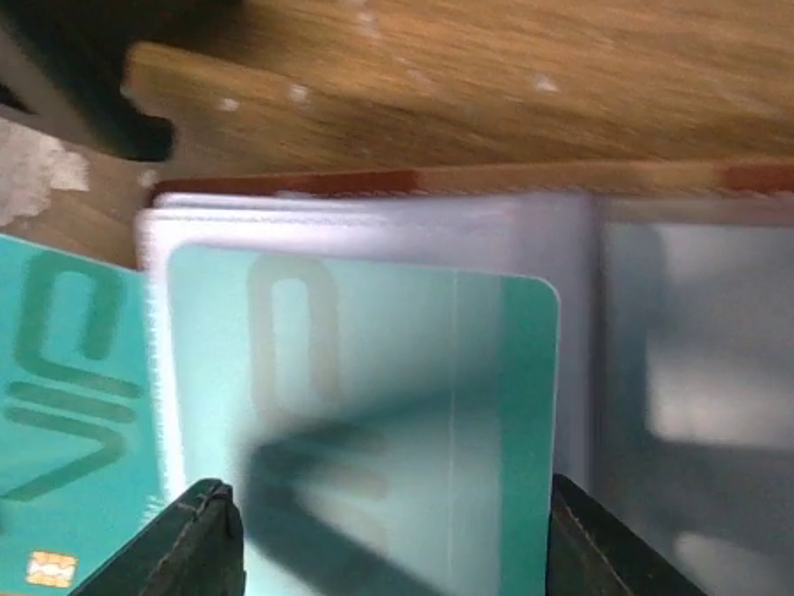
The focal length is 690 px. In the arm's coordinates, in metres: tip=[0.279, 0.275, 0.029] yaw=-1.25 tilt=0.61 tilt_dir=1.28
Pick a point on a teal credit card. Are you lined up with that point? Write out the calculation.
Teal credit card: at (32, 425)
Spot straight below the gripper: (382, 516)
Gap right in the picture ≈ -0.060 m
Gap up in the picture ≈ 0.007 m
Picture right, in the arm's axes = (cos(yaw), sin(yaw)) = (cos(-1.25), sin(-1.25)) = (0.315, -0.949)
Picture up, in the arm's axes = (-sin(yaw), cos(yaw)) = (0.949, 0.315)
Move = gap right * picture right + gap up * picture up = -0.060 * (0.315, -0.949) + 0.007 * (0.949, 0.315) = (-0.012, 0.059) m
Target = tip + move = (0.279, 0.275) + (-0.012, 0.059) = (0.267, 0.334) m
Distance to move = sqrt((-0.012)^2 + 0.059^2) = 0.060 m
Lined up (within 0.02 m)? 0.060 >= 0.02, so no
